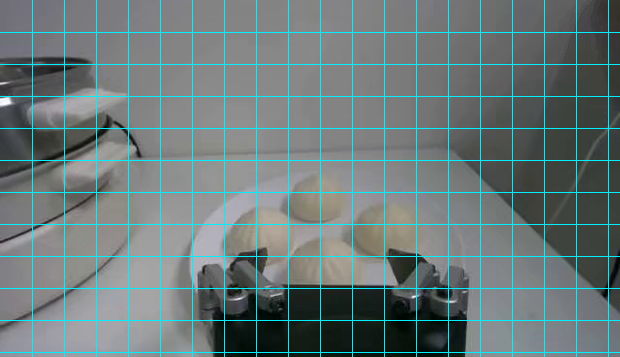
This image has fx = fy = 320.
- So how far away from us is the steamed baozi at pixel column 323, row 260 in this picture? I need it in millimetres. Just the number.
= 318
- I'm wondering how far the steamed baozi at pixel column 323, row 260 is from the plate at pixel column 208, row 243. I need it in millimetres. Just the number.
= 165
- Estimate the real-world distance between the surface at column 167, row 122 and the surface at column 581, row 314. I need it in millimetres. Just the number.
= 700
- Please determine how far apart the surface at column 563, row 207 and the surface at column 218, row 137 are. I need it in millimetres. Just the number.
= 780
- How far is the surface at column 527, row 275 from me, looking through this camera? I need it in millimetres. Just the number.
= 376
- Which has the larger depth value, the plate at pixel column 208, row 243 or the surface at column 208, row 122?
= surface at column 208, row 122
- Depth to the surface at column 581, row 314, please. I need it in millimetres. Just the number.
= 327
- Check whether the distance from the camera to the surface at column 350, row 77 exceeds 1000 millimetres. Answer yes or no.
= No.
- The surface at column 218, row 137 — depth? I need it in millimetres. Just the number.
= 653
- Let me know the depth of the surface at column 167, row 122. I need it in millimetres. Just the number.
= 636
